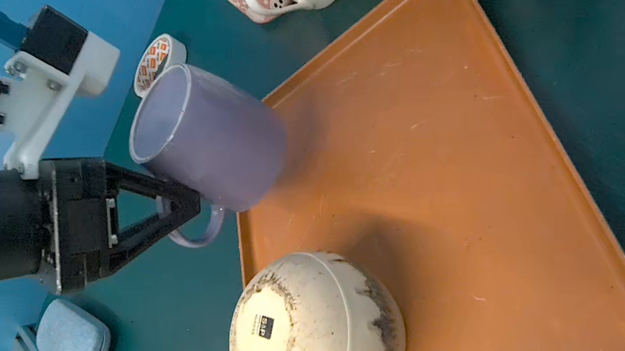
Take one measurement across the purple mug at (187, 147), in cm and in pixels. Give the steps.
Physical size ≈ 11.2 cm
Edge pixels: (137, 110), (258, 201)
Apparent size = √((258 − 137)² + (201 − 110)²) = 151 px
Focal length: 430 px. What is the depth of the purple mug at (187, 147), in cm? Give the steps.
Distance = focal length × physical size / apparent size = 430 × 11.2 / 151 = 31.9 cm
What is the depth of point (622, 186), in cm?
24.0
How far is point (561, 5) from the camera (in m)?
0.294
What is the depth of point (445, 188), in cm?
30.2
